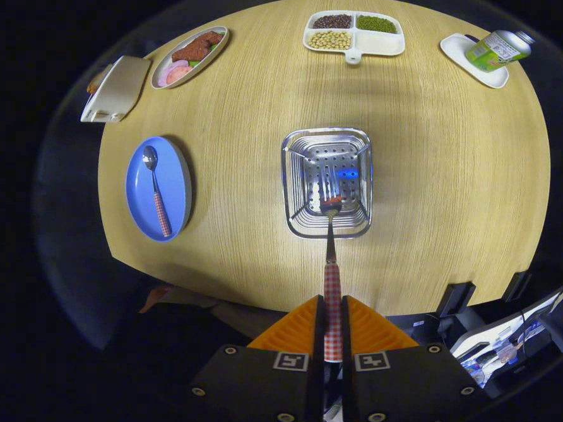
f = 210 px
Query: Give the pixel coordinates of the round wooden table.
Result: column 461, row 169
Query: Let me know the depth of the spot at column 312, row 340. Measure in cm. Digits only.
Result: 8.3
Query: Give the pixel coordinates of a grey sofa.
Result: not in view
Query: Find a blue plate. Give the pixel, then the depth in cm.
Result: column 157, row 188, 35.9cm
